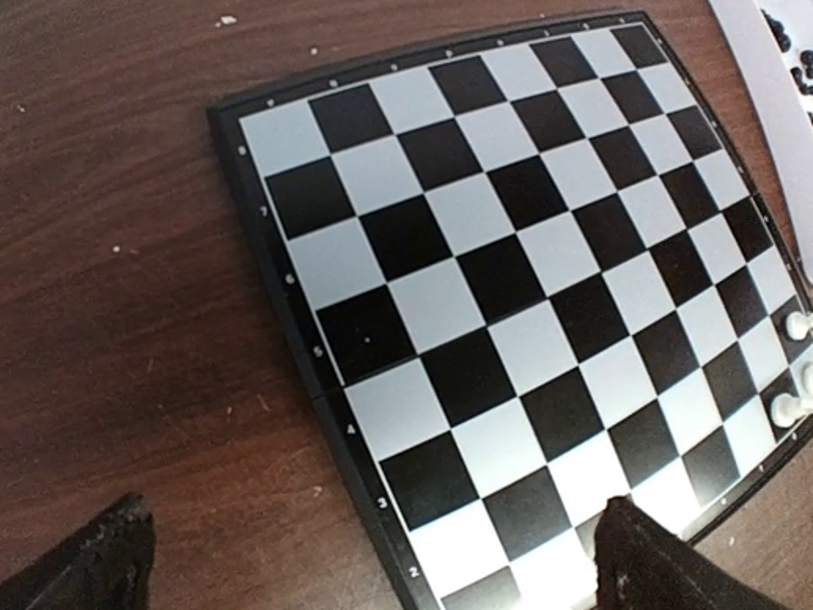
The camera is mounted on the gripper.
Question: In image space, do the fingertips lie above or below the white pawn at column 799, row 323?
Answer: below

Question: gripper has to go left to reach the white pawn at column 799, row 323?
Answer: no

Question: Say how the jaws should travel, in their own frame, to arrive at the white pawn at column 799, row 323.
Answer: right by 0.236 m, down by 0.039 m and forward by 0.131 m

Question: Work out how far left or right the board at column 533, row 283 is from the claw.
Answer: right by 0.069 m

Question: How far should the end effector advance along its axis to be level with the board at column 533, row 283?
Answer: around 0.136 m

